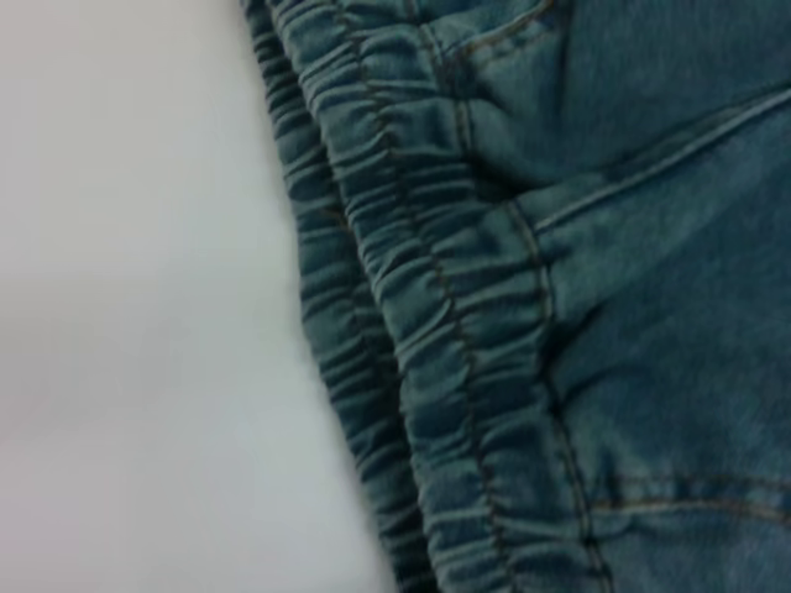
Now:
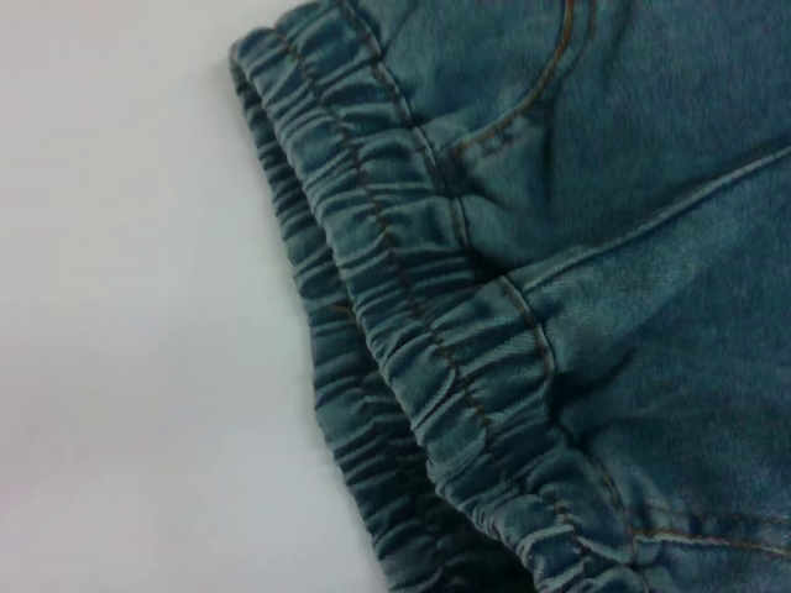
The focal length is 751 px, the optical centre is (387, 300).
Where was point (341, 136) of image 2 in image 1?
[343, 27]
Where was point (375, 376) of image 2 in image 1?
[365, 287]
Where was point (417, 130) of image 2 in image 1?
[425, 27]
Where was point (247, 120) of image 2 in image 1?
[244, 9]
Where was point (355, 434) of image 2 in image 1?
[342, 347]
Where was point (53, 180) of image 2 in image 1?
[31, 62]
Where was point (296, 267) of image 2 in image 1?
[286, 167]
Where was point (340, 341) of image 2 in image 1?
[330, 249]
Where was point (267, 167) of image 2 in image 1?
[262, 60]
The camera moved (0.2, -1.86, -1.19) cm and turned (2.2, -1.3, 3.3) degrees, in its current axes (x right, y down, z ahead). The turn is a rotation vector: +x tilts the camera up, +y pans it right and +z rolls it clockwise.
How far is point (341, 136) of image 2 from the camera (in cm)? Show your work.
Match in image 1: (343, 27)
Lens distortion: small
With the camera's turn undone = (343, 27) rotated by (-2.2, 1.3, -3.3) degrees = (346, 62)
Parallax in y = 62 - 136 = -74 px
Pixels from centre = 62 - 300 = -238 px
Depth = (focal length * move down - pixels from centre * move ahead) / parallax = (751 * (-1.86) - (-238) * (-1.19)) / (-74) = (-1396.86 - 283.22) / (-74) = -1680.08 / (-74) = 22.7 cm
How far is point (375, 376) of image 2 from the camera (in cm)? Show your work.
Match in image 1: (365, 287)
Lens distortion: small
With the camera's turn undone = (365, 287) rotated by (-2.2, 1.3, -3.3) degrees = (382, 317)
Parallax in y = 317 - 376 = -59 px
Pixels from centre = 317 - 300 = 17 px
Depth = (focal length * move down - pixels from centre * move ahead) / parallax = (751 * (-1.86) - 17 * (-1.19)) / (-59) = (-1396.86 - (-20.23)) / (-59) = -1376.63 / (-59) = 23.3 cm
